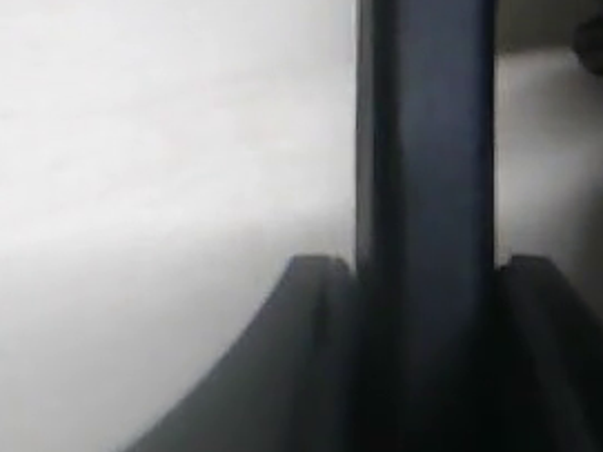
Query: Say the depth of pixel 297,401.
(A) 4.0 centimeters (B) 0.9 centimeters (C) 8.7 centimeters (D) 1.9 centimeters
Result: (C) 8.7 centimeters
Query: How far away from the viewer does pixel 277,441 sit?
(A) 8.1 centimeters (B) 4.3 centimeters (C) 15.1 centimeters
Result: (A) 8.1 centimeters
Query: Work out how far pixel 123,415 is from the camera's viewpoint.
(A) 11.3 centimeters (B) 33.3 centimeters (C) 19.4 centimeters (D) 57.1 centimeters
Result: (C) 19.4 centimeters
